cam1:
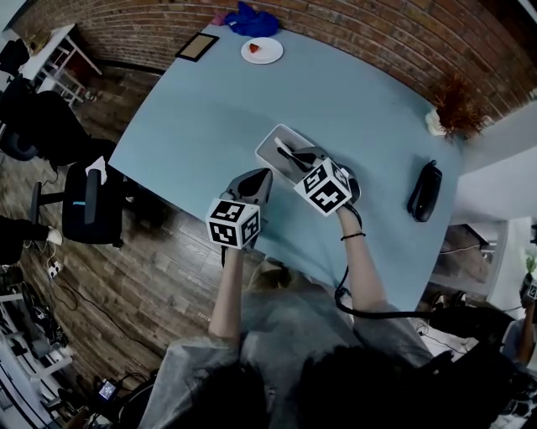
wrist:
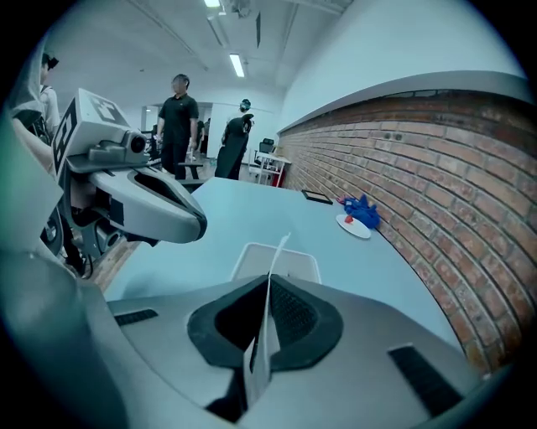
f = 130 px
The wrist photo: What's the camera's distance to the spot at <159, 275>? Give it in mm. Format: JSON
{"value_mm": 158}
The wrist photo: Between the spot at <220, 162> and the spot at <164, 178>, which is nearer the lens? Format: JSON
{"value": "spot at <164, 178>"}
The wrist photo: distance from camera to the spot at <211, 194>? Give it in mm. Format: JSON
{"value_mm": 440}
